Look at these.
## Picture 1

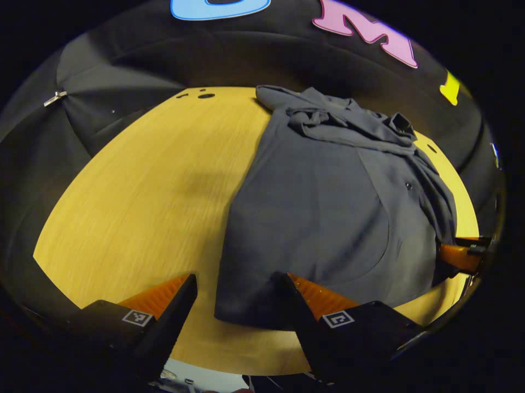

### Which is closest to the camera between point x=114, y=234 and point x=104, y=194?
Point x=114, y=234.

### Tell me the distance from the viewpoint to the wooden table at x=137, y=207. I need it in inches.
7.1 inches.

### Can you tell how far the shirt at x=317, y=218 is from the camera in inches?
7.2 inches.

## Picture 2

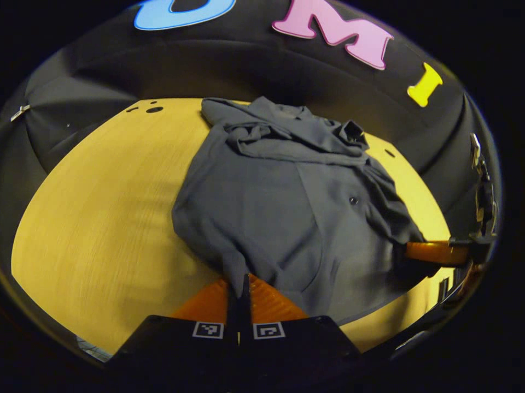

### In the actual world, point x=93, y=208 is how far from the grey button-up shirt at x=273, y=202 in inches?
10.3 inches.

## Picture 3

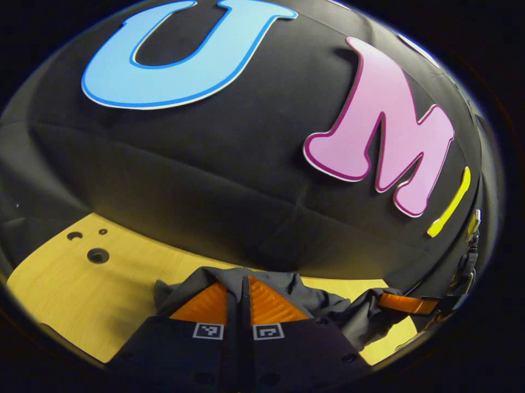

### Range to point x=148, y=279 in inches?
10.1 inches.

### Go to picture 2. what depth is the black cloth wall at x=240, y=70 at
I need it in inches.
15.0 inches.

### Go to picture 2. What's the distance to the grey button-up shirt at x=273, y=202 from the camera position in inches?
8.9 inches.

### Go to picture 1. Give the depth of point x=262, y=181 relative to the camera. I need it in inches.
8.4 inches.

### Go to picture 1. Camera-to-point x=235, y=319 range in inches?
4.5 inches.

